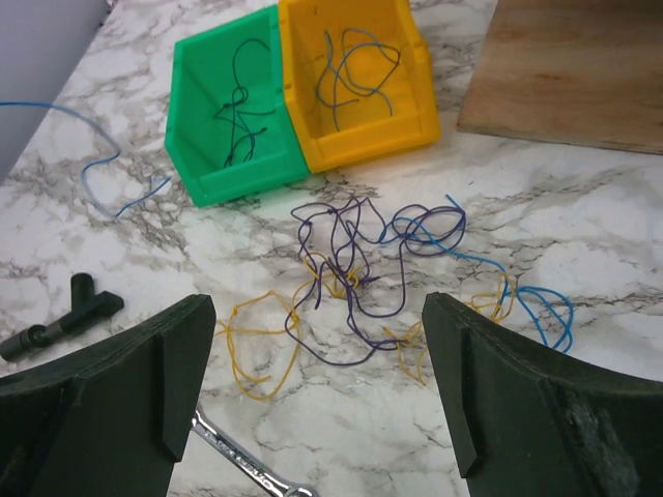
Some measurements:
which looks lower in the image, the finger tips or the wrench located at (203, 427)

The wrench located at (203, 427) is lower in the image.

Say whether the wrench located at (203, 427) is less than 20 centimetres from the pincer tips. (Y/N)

N

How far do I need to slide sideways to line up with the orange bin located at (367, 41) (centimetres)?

Approximately 4.4 centimetres to the right.

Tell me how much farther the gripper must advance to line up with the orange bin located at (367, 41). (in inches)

Approximately 14.5 inches.

